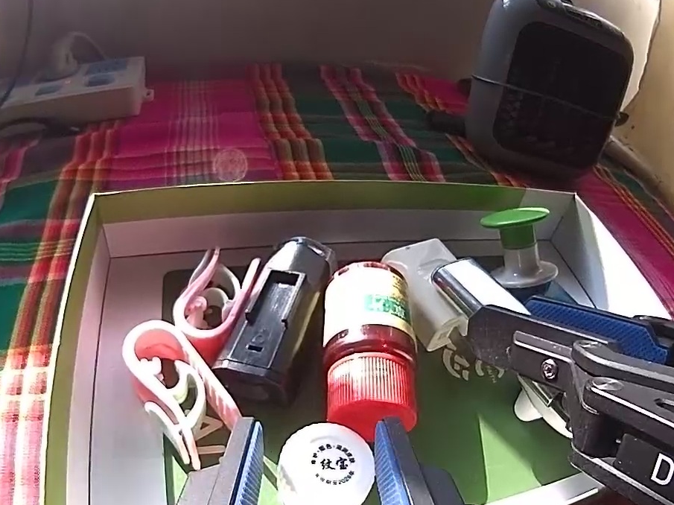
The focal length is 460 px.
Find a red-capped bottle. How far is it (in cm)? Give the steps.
Pixel: (368, 318)
Endpoints: (323, 351), (415, 351)
Size in pixels = 415 − 323 = 92 px
Actual size ≈ 2.9 cm
Depth = focal length × actual size / size in pixels = 460 × 2.9 / 92 = 14.5 cm
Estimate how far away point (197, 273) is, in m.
0.167
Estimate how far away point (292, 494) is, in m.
0.116
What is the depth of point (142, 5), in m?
0.314
